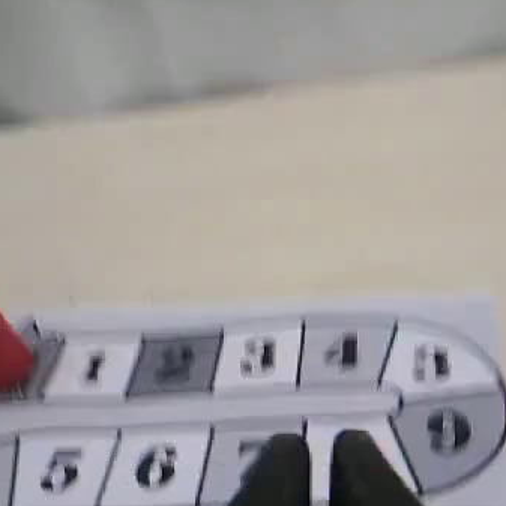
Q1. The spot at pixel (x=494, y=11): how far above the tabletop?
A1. 1.1 inches

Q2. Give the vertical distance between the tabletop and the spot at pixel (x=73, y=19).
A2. 2.9 inches

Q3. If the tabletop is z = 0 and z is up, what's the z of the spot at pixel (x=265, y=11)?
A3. 2.2 inches

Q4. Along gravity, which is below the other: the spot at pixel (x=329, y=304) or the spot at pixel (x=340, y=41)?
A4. the spot at pixel (x=329, y=304)

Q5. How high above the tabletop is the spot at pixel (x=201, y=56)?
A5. 1.1 inches

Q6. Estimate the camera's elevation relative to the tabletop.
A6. 11.0 inches

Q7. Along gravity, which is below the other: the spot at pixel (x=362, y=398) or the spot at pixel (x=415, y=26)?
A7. the spot at pixel (x=362, y=398)

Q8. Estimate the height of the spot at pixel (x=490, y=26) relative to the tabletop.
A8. 0.6 inches

